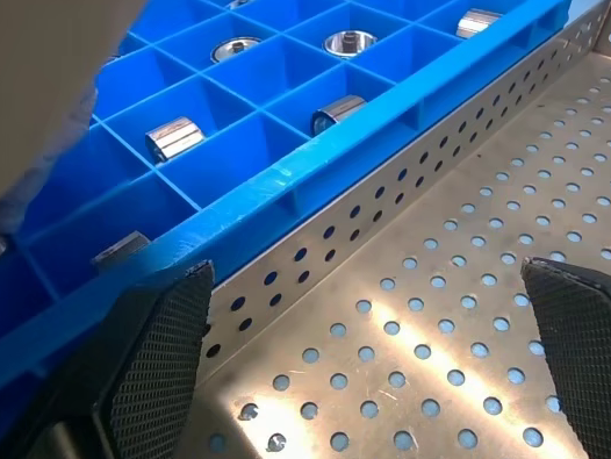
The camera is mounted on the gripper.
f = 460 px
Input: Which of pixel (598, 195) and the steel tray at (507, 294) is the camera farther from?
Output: pixel (598, 195)
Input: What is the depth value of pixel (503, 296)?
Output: 20.3 cm
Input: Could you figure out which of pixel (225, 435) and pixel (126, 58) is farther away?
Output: pixel (126, 58)
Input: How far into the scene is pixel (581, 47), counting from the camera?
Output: 30.1 cm
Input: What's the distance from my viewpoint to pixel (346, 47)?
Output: 29.6 cm
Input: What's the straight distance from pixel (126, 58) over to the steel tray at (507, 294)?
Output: 24.2 cm
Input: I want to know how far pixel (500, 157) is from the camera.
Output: 26.0 cm
